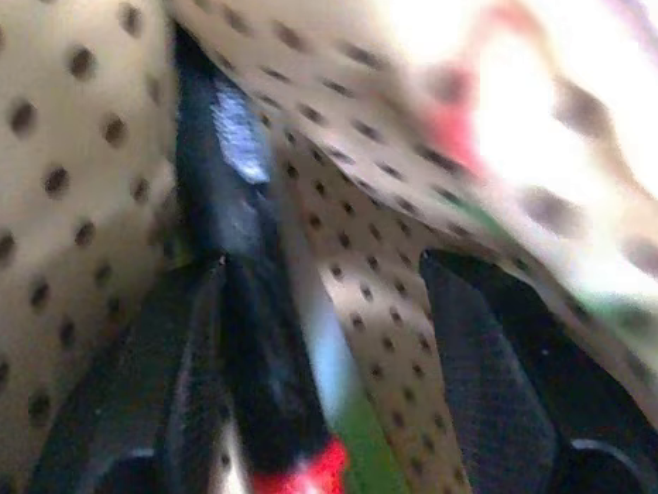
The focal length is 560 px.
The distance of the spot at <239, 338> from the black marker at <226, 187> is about 27 mm.
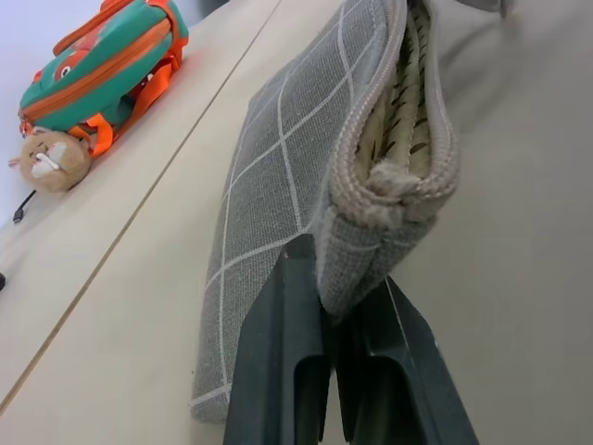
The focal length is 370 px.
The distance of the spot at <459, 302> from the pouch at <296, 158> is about 74 mm.
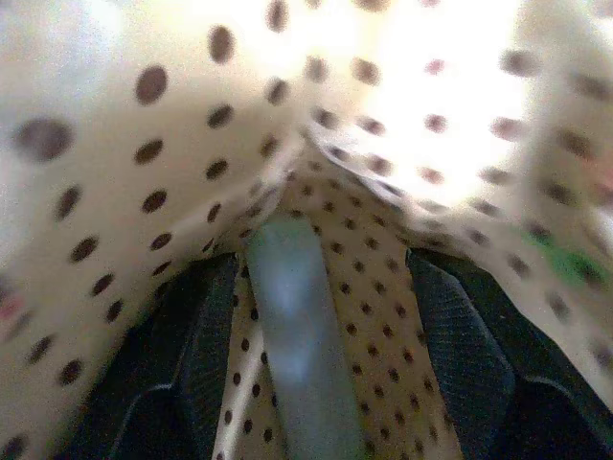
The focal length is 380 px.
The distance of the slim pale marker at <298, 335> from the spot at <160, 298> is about 50 mm.
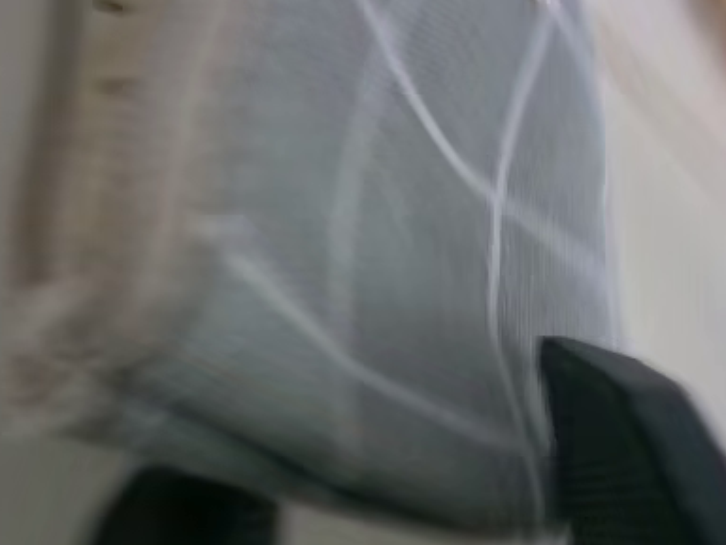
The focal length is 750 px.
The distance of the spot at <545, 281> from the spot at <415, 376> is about 41 mm.
